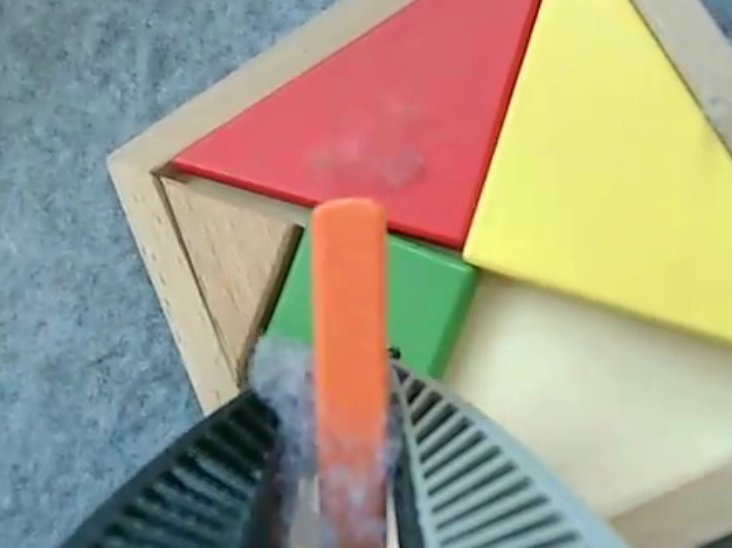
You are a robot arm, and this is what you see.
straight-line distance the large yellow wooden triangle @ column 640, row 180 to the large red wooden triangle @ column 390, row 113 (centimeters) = 4.9
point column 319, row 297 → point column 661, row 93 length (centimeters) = 7.5
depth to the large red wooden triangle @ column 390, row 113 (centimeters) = 14.6
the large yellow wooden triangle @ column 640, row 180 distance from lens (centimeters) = 13.0
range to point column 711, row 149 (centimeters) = 12.7
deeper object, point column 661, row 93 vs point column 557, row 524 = point column 661, row 93
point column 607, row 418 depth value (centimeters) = 13.4
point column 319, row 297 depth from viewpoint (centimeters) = 9.9
